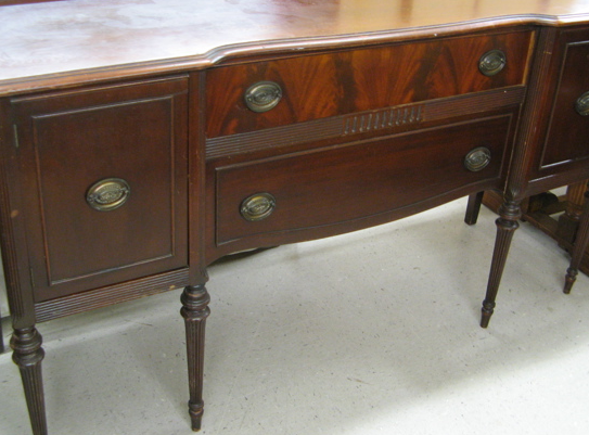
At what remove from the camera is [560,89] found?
71.9 inches

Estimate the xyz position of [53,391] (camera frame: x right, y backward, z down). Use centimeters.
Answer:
(-60, -190, 43)

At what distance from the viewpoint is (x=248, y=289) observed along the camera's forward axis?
2300 millimetres

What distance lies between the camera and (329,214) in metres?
1.69

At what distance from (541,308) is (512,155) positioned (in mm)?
615

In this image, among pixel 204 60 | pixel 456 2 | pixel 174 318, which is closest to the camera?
pixel 204 60

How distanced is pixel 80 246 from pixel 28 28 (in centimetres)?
42

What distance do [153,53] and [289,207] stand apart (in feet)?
1.49

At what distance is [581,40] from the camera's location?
5.86 feet

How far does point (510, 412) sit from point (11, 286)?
4.07 ft

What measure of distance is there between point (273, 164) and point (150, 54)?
1.15 feet

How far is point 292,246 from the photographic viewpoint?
98.7 inches

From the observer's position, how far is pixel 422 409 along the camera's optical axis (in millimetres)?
1916

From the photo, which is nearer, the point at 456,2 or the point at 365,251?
the point at 456,2

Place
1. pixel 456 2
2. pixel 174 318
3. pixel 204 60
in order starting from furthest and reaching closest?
pixel 174 318
pixel 456 2
pixel 204 60

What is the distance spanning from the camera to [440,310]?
2.25 m

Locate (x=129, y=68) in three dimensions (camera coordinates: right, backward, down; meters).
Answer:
(-0.28, -1.29, -0.25)

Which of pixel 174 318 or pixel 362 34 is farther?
pixel 174 318

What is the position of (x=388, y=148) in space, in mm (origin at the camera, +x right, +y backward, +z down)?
(208, -1684, -153)

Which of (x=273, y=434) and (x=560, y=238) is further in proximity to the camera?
(x=560, y=238)

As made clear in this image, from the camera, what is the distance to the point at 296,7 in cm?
166

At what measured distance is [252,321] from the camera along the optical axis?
217cm

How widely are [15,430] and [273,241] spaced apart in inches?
30.0
